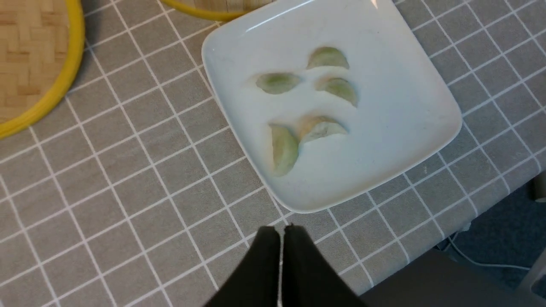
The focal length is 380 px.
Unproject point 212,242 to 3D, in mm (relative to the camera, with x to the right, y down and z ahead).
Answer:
(-64, 87, 396)

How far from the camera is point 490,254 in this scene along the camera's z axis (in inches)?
43.36

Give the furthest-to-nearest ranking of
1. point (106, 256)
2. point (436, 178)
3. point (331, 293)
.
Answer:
point (436, 178), point (106, 256), point (331, 293)

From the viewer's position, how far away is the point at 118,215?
1.301 ft

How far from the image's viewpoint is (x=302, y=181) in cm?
40.9

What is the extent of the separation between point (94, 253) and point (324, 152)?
257 millimetres

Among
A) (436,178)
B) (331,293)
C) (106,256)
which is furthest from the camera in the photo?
(436,178)

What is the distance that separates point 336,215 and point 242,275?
335 millimetres

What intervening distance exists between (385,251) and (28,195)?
14.69 inches

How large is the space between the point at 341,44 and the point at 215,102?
0.162 m

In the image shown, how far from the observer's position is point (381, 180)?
1.347ft

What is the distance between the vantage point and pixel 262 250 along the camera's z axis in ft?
0.318

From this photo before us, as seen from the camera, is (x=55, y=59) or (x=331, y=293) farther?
(x=55, y=59)

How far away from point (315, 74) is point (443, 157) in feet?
0.561

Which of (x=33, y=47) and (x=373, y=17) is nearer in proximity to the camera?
(x=33, y=47)

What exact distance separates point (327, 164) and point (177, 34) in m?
0.227

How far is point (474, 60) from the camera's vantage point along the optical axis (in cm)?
46.4

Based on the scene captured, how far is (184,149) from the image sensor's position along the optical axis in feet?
1.365

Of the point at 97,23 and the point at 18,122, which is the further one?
the point at 97,23

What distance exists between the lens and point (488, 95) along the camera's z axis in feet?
1.492

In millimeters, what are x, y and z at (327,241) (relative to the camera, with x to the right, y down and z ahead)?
(55, 87, 403)

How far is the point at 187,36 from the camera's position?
17.49 inches

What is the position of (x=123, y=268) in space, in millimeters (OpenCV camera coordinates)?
(-150, 110, 385)
